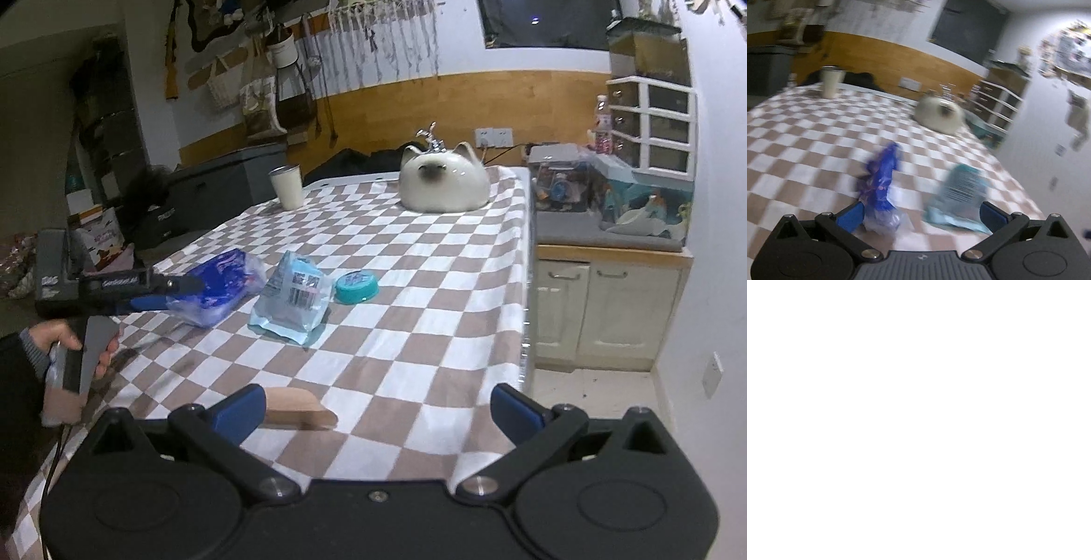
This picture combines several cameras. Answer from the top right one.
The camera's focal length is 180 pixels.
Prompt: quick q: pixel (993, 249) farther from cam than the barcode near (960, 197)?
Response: no

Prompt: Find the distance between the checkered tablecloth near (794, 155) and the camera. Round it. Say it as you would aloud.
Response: twenty-two centimetres

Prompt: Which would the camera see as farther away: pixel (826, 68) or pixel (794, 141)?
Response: pixel (826, 68)

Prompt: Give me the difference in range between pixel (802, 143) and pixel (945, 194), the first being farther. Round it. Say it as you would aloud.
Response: four centimetres

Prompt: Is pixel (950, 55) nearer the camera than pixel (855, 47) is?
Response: no

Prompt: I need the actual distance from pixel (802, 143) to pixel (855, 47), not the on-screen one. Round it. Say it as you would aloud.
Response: one hundred twenty-six centimetres

